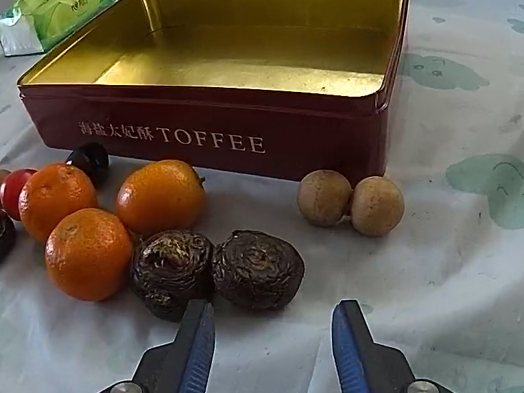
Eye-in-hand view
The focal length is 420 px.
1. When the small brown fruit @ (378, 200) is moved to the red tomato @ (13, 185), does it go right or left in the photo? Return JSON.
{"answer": "left"}
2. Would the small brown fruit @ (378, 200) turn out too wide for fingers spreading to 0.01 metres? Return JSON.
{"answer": true}
